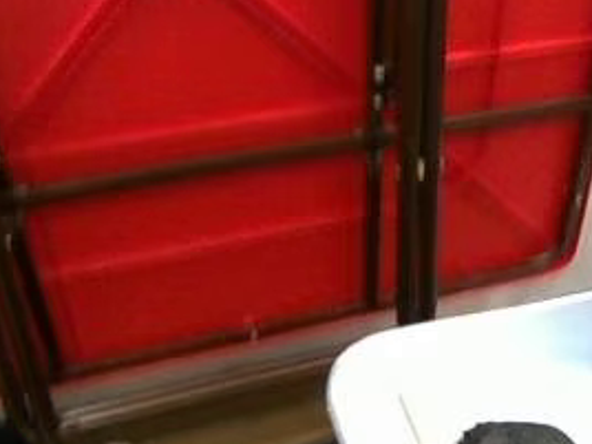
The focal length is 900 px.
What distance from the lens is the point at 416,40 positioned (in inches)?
30.52

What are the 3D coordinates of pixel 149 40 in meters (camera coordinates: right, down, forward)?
(-0.115, -0.144, 0.761)

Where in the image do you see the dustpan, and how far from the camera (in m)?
[579, 389], 0.295 m

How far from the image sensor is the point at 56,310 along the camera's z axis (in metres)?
0.881

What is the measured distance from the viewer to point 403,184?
845mm

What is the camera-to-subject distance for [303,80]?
2.700 feet

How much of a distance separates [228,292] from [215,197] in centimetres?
11.4

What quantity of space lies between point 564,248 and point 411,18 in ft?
1.267

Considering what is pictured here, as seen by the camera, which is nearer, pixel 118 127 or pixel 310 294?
pixel 118 127

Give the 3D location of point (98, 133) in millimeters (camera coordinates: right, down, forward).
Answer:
(-163, -73, 796)

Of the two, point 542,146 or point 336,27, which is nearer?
point 336,27

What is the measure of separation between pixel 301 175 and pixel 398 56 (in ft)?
0.501

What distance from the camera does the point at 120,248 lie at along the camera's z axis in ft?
2.835

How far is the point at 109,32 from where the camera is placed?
74.7 centimetres

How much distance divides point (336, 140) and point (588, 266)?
0.438m

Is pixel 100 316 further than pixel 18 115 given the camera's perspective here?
Yes

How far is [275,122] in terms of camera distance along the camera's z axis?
0.838m

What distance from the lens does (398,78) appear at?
811 millimetres
